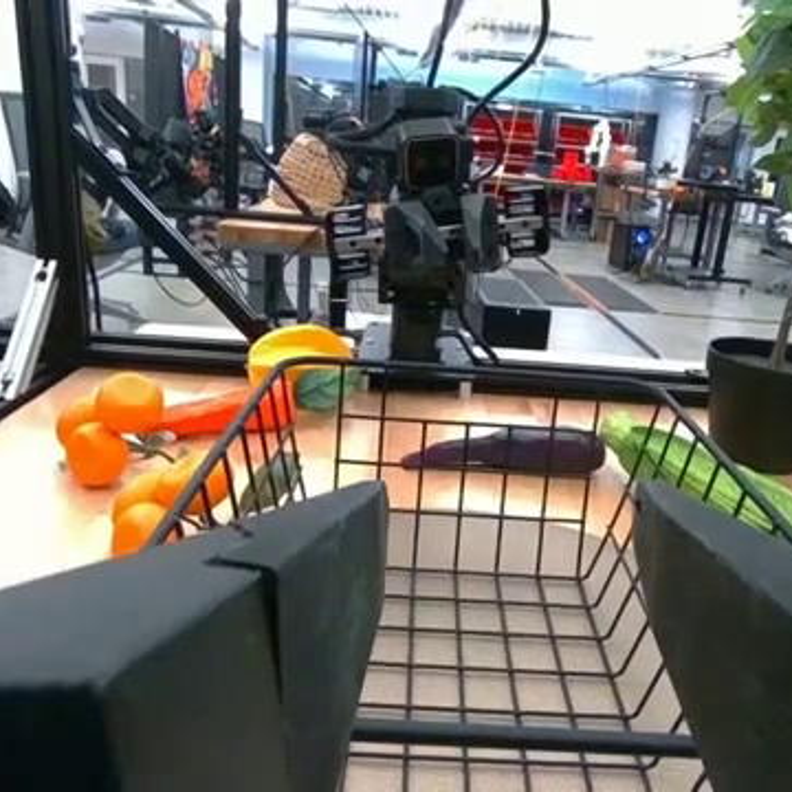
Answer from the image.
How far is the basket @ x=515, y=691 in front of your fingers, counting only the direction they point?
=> 7.0 in
